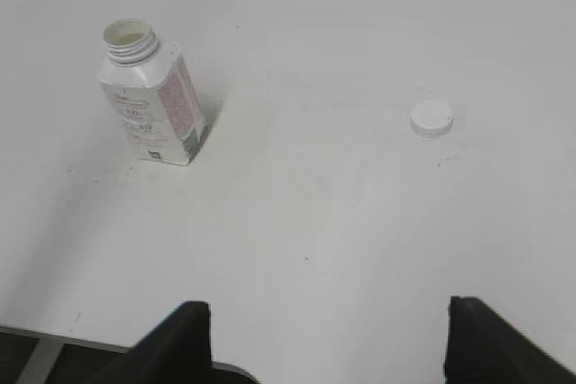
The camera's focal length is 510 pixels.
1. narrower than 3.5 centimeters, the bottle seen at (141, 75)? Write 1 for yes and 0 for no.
0
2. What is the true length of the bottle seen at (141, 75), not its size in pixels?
12.5 centimeters
